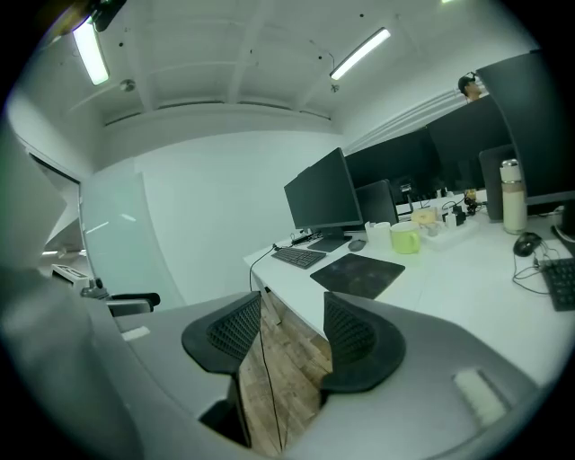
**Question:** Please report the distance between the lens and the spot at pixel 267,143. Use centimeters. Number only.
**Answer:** 218.6

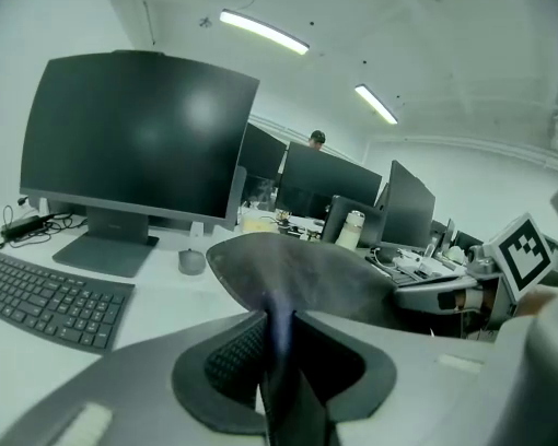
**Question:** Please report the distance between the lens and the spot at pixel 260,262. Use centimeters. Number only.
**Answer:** 13.6

